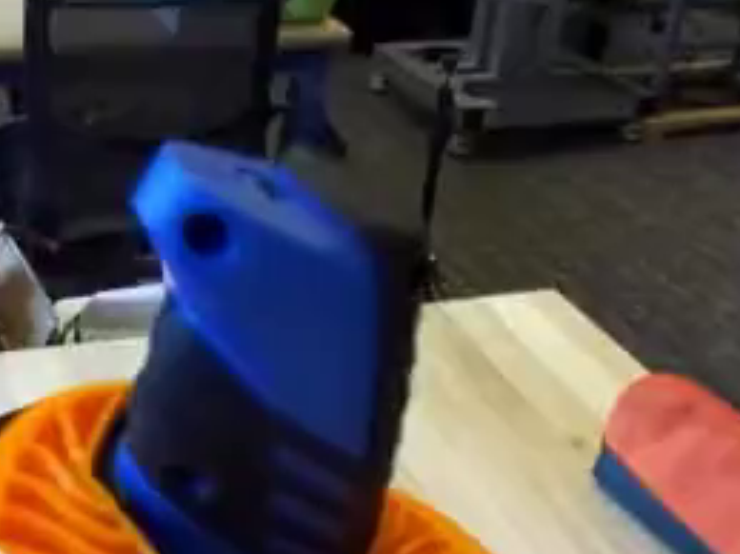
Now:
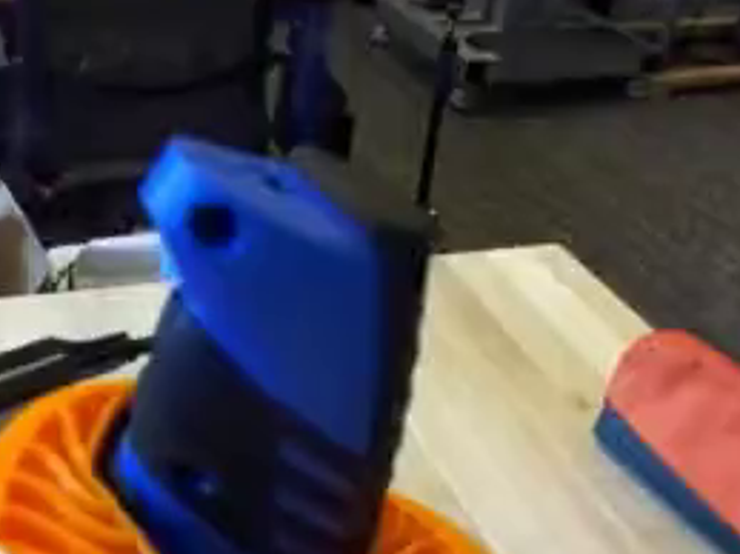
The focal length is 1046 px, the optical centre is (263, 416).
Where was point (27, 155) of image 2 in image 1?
[33, 210]
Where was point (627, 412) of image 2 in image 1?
[624, 453]
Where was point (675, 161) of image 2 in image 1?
[671, 203]
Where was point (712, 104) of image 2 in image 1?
[707, 146]
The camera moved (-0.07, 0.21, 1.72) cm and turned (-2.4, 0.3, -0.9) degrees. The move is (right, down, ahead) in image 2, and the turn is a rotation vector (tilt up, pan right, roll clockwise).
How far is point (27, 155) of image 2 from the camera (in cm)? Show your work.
Match in image 1: (33, 210)
Lens distortion: small
Without the rotation = (33, 210) rotated by (2.4, -0.3, 0.9) degrees = (29, 160)
Disparity in y = 160 - 155 = 5 px, too small to triangulate
Estimated depth ~ 185.0 cm
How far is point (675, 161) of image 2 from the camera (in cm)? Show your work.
Match in image 1: (671, 203)
Lens distortion: small
Without the rotation = (671, 203) rotated by (2.4, -0.3, 0.9) degrees = (672, 164)
Disparity in x = 672 - 675 = -3 px, too small to triangulate
Estimated depth ~ 356.9 cm
